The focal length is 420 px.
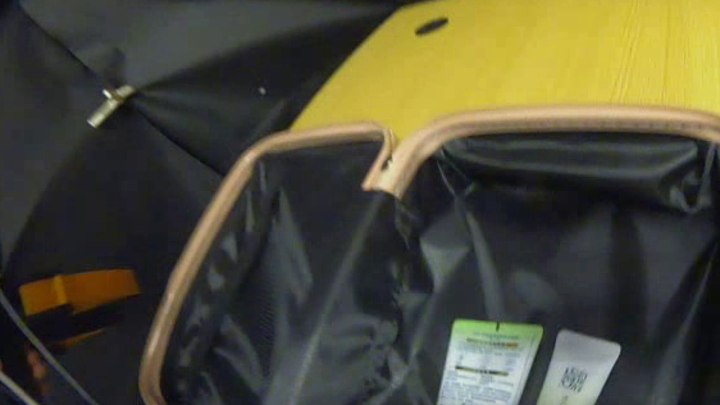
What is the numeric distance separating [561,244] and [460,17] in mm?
469

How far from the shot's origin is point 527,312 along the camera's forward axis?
211 mm

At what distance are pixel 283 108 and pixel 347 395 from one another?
67.5 cm

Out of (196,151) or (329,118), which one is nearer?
(329,118)

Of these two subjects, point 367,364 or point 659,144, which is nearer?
point 659,144

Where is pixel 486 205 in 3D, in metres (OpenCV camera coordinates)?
(0.089, 0.002, 0.280)

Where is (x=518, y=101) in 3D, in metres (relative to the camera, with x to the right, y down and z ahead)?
(0.141, -0.115, 0.361)

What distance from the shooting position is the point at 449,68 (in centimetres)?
46.6

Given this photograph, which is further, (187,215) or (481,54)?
(187,215)

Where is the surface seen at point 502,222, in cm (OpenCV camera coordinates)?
(9.6, 1.4, 26.5)

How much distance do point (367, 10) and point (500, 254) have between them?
63.3 centimetres

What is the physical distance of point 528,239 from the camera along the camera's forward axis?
0.801ft

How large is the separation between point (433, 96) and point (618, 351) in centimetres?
36.4

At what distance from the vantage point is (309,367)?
202mm

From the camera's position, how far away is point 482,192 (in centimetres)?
28.6

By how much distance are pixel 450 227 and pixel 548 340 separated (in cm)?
11.7

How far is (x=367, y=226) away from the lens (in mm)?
244

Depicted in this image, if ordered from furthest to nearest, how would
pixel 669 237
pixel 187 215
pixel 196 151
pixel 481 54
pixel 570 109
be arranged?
pixel 187 215, pixel 196 151, pixel 481 54, pixel 570 109, pixel 669 237

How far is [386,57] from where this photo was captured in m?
0.591

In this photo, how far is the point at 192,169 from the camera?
0.817 meters

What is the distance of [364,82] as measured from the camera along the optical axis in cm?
57.7

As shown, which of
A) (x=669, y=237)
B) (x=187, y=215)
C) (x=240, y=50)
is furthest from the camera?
(x=187, y=215)

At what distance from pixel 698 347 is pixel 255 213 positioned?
1.206 feet
